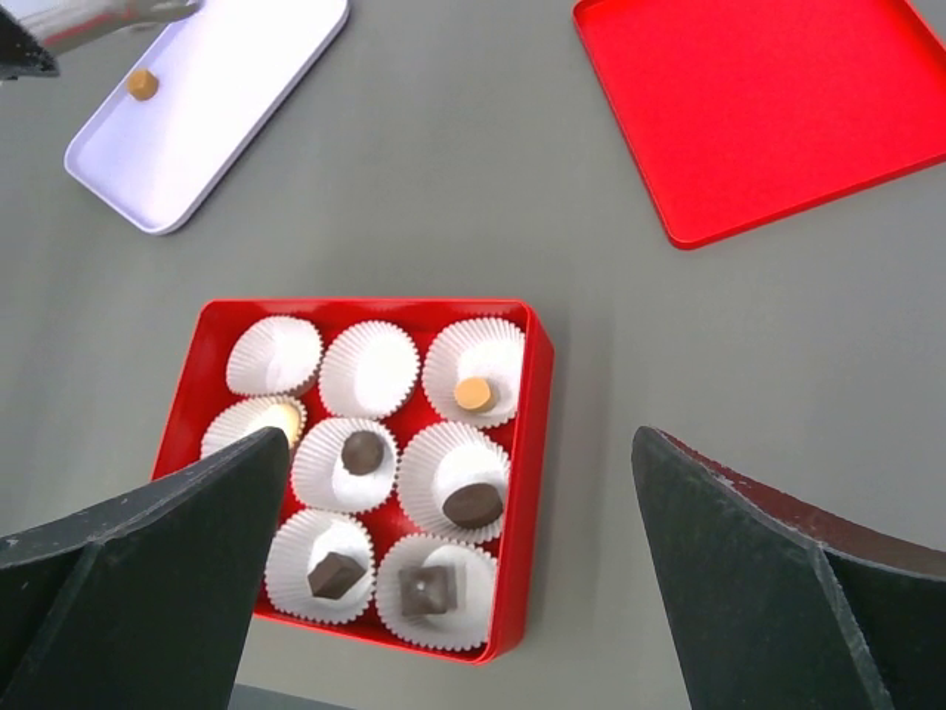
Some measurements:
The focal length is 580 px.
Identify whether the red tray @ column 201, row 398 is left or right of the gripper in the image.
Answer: Left.
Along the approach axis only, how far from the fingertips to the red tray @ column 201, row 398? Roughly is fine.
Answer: 17 centimeters.
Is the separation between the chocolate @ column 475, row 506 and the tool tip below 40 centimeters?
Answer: Yes.
